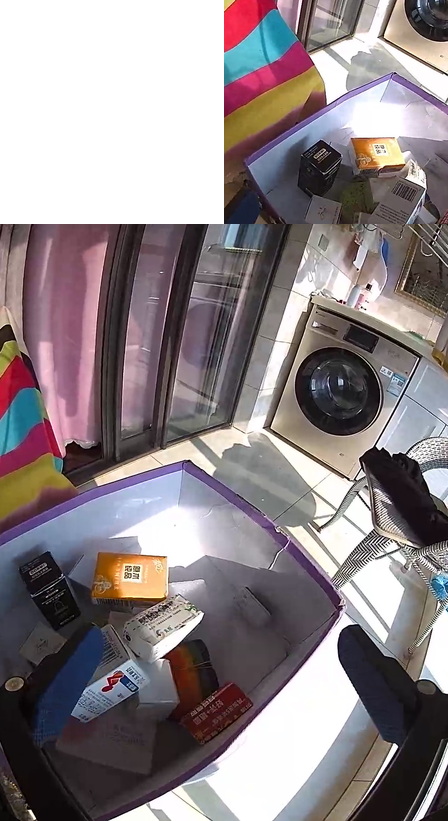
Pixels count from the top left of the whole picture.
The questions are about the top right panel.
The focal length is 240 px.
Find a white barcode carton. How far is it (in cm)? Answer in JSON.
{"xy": [399, 205], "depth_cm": 26.4}
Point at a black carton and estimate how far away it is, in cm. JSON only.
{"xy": [318, 172], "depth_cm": 27.5}
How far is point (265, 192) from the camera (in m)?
0.295
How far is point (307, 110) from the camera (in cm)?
31.6
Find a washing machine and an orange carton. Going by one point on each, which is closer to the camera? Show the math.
Washing machine: at (440, 7), depth ≈ 142.9 cm
Orange carton: at (376, 156), depth ≈ 33.3 cm
Compare the depths: 33.3 < 142.9
Closer to the camera: orange carton
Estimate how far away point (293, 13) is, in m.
1.160
